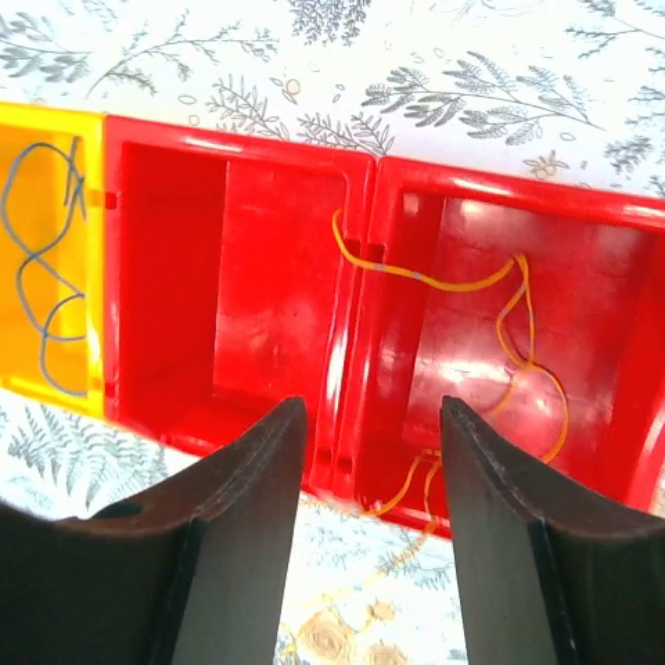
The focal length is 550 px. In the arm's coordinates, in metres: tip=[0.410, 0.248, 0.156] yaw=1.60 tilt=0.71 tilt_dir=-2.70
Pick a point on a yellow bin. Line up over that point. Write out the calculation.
Yellow bin: pixel (18, 169)
Where the gripper would land: (463, 318)
Gap right in the image ≈ -0.251 m
Gap up in the image ≈ 0.075 m
Image right, in the arm's axes = (cos(yaw), sin(yaw)) = (cos(1.60), sin(1.60)) = (-0.029, 1.000)
Image up, in the arm's axes = (-sin(yaw), cos(yaw)) = (-1.000, -0.029)
Move = gap right × image right + gap up × image up = -0.251 × (-0.029, 1.000) + 0.075 × (-1.000, -0.029) = (-0.068, -0.253) m
Goal = tip + move = (0.410, 0.248) + (-0.068, -0.253) = (0.342, -0.005) m
Length of the move = √((-0.068)² + (-0.253)²) = 0.262 m
Lined up already (within 0.02 m)? 0.262 ≥ 0.02, so no
